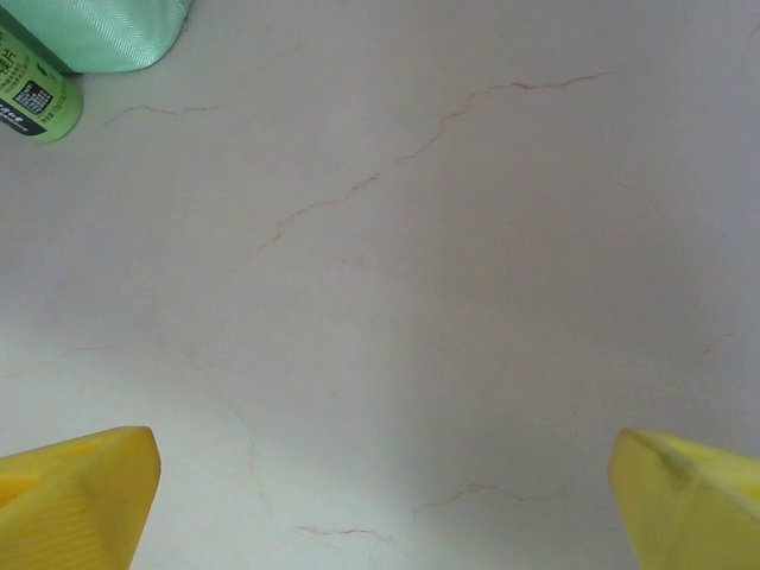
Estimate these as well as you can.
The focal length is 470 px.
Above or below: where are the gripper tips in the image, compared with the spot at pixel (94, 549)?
above
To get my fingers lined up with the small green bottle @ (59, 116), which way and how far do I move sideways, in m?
0.219 m to the left
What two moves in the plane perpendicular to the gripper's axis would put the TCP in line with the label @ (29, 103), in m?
0.227 m to the left, then 0.043 m up
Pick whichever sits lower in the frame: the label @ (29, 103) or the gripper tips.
the gripper tips
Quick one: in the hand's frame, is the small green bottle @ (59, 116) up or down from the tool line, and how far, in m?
0.033 m up
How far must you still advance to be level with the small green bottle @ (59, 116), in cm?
around 26.0 cm
